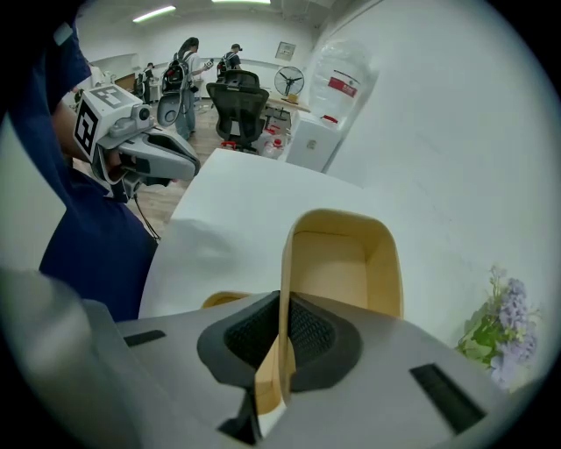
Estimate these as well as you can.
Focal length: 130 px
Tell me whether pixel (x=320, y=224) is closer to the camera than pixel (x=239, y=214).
yes
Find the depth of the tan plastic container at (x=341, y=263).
about 14.4 centimetres
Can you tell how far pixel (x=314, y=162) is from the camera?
about 87.7 centimetres
